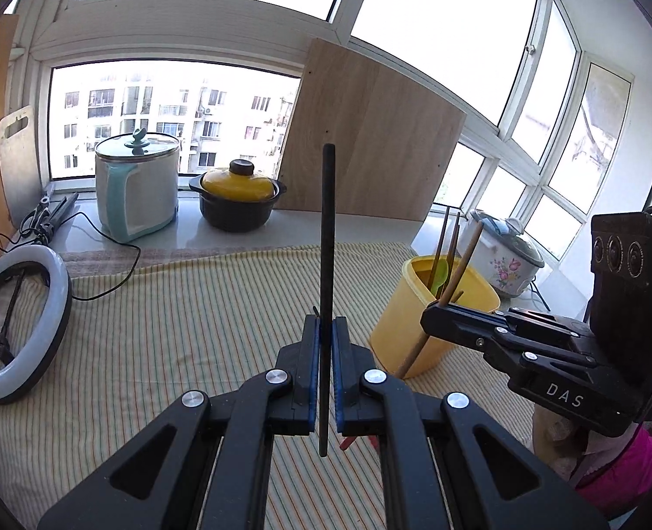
Find the distance between the yellow lid @ x=239, y=198 and the wooden board @ x=374, y=141.
Answer:
14.7 inches
What's the depth of the flowered rice cooker @ x=509, y=259 in this frame?
Answer:
21.6 inches
Which one is more in the foreground, the wooden board @ x=374, y=141 or the yellow lid @ x=239, y=198?
Answer:
The yellow lid
Please report the distance between the lens and the point at x=533, y=300.
Answer:
28.4 inches
How far away does the point at x=149, y=392 sit from the point where this was shot?
Answer:
8.5 inches
